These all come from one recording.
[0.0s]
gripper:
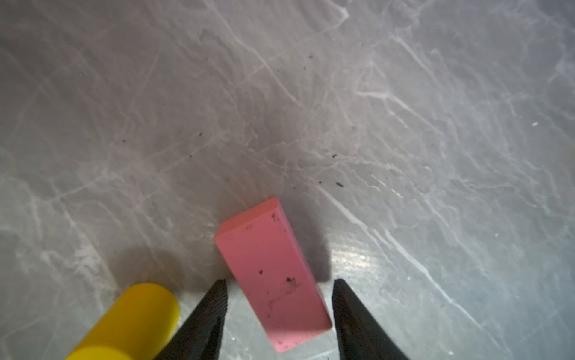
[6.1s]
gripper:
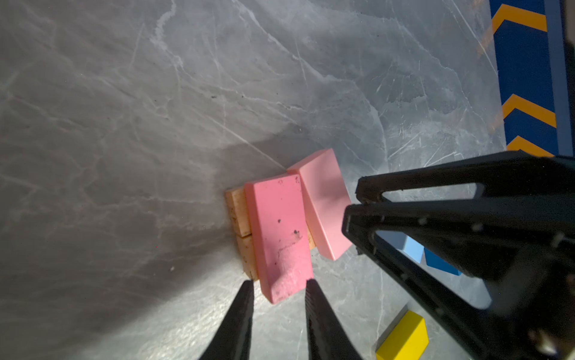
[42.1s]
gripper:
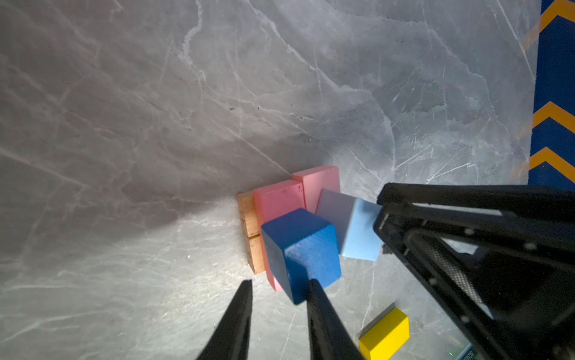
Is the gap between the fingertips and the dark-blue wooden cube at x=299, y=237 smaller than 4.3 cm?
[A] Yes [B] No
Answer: [A] Yes
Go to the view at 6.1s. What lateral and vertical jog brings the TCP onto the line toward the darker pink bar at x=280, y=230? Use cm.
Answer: right by 0.1 cm, up by 1.5 cm
